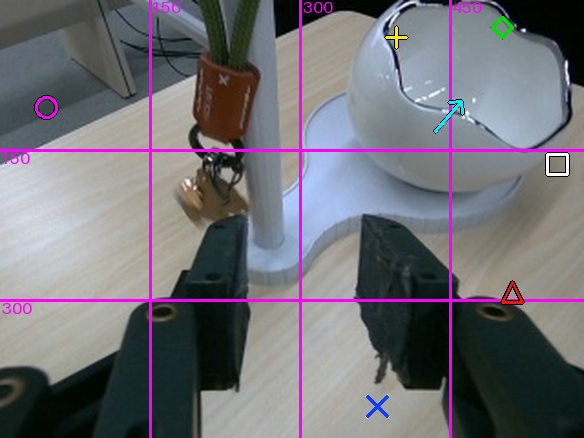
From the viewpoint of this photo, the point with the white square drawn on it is 32.3 cm away.
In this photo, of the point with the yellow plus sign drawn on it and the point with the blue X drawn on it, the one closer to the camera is the point with the blue X drawn on it.
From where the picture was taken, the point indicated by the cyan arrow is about 30.8 cm away.
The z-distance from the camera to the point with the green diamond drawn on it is 27.7 cm.
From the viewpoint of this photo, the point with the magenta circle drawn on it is 188.8 cm away.
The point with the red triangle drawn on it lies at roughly 24.7 cm from the camera.
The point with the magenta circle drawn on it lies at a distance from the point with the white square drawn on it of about 217.7 cm.
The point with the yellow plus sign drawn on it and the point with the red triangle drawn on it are 18.0 cm apart.
